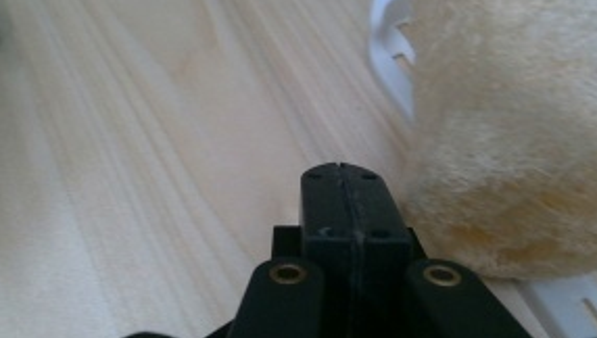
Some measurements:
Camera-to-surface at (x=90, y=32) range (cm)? 17.7 cm
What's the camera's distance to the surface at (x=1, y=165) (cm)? 15.5 cm
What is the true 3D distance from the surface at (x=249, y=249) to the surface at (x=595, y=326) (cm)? 10.0 cm
